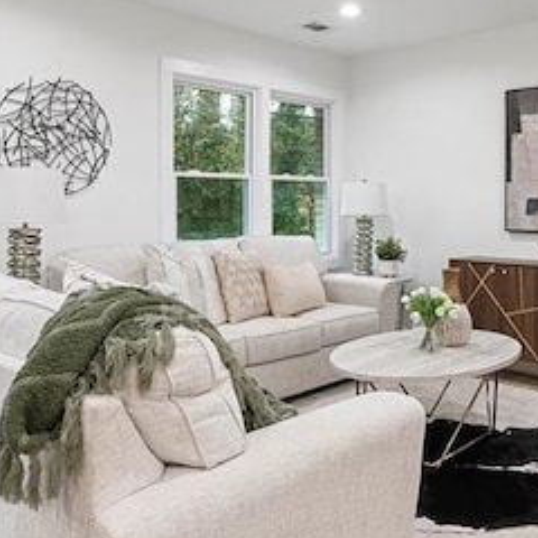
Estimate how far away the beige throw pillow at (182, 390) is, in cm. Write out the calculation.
Edge pixels: (173, 329), (239, 455)
Physical size ≈ 29.5 cm
Size in the image = sqrt((239 - 173)^2 + (455 - 329)^2) = 142 px
Focal length ≈ 670 px
Depth = focal length * physical size / size in the image = 670 * 29.5 / 142 = 139.2 cm
